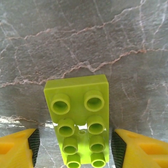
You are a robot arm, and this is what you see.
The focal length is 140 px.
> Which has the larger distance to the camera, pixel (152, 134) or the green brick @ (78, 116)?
Pixel (152, 134)
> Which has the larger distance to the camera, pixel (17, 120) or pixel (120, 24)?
Pixel (17, 120)
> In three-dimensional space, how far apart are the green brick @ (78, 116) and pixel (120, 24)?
About 4.9 cm
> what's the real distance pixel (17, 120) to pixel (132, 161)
About 7.0 cm
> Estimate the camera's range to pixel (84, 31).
About 6.2 cm
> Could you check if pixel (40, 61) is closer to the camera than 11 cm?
Yes
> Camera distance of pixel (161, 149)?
About 6.8 cm
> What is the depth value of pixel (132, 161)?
About 6.4 cm
